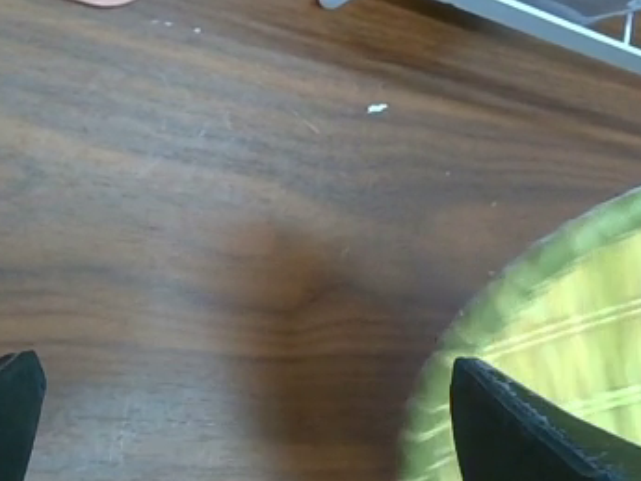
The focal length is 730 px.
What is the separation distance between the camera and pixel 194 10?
0.768 ft

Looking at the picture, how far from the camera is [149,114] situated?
0.227m

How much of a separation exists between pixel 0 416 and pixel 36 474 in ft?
0.331

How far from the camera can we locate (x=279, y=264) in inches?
9.87

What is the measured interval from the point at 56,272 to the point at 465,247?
15.8 cm

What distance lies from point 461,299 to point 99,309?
0.144 meters

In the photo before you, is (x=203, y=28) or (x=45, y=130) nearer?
(x=45, y=130)

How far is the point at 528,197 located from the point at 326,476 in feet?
0.468

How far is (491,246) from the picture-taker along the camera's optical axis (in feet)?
0.982

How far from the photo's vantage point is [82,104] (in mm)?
216

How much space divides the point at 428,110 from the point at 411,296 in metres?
0.072

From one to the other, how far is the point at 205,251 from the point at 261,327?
3.3 cm

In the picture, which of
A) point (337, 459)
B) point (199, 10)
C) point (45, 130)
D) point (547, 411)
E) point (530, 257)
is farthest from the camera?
point (337, 459)

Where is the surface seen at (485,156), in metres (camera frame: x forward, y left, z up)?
(0.297, -0.066, 0.034)

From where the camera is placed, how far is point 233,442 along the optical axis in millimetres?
242

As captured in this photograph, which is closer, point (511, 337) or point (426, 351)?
point (511, 337)

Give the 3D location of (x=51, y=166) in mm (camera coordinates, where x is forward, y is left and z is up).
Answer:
(212, 80, 22)

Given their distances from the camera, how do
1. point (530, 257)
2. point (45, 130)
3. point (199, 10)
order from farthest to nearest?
point (199, 10), point (45, 130), point (530, 257)

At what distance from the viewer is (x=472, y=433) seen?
0.430 feet

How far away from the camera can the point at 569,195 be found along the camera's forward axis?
1.056 ft

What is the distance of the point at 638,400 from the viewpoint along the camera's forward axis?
0.632 feet

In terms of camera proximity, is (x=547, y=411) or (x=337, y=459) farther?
(x=337, y=459)

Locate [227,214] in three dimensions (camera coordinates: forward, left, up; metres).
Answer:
(0.241, 0.031, 0.009)
